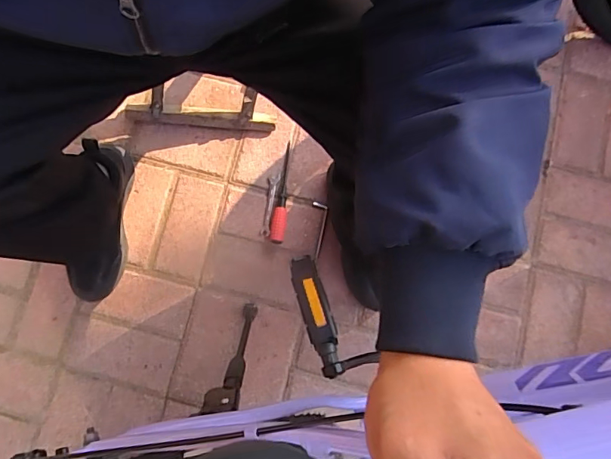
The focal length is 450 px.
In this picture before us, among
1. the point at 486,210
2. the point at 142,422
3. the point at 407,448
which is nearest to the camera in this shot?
the point at 407,448

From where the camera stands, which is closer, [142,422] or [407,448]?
[407,448]

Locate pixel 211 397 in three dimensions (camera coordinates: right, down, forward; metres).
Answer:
(-0.127, 0.226, 0.608)

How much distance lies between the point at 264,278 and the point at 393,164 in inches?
23.08

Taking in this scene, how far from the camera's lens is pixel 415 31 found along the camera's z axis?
0.878 feet

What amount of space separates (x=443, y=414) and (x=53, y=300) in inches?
30.56

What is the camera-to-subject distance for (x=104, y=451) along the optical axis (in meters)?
0.520

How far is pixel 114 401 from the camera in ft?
2.575

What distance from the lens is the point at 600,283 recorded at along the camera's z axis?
90.2 centimetres

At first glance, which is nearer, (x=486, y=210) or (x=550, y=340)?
(x=486, y=210)

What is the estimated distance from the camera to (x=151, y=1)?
240 millimetres

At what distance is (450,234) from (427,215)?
16 millimetres

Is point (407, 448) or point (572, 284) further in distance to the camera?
point (572, 284)

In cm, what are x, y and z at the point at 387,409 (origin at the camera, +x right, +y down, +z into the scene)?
(4.0, 8.8, 23.0)

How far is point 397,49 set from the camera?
0.918ft

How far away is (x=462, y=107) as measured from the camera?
0.260 metres

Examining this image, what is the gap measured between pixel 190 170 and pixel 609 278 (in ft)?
2.697

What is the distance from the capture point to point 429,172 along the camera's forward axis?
0.843 feet

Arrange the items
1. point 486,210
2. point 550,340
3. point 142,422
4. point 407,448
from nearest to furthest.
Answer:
point 407,448
point 486,210
point 142,422
point 550,340

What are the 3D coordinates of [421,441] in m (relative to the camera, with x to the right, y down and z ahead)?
(0.052, 0.096, 0.215)

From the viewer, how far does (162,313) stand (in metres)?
0.808

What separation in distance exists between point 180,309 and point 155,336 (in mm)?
65

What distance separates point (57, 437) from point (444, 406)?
778mm
